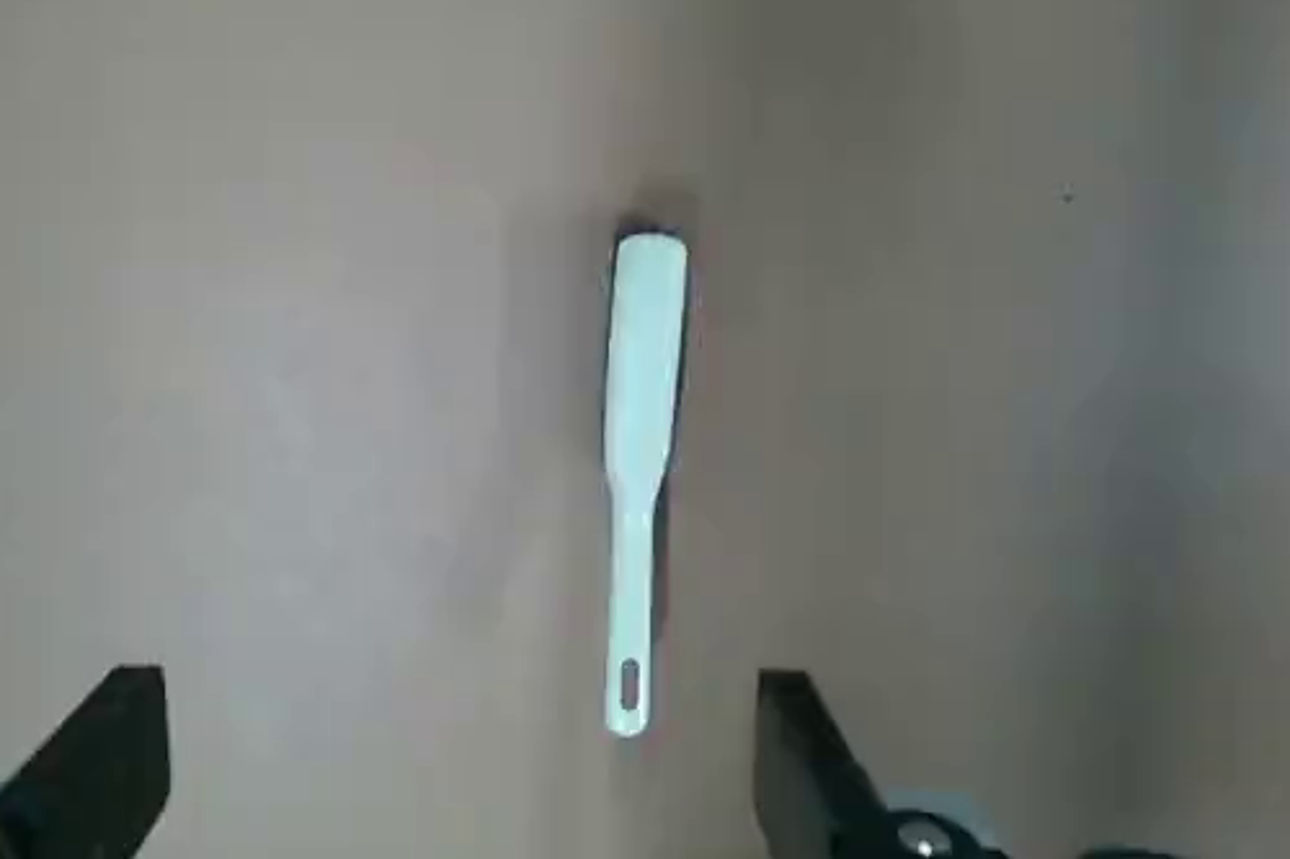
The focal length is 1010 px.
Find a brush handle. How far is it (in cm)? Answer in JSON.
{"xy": [628, 684], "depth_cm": 54.4}
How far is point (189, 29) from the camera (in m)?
0.58
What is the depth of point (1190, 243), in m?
0.60
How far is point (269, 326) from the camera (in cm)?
60.5
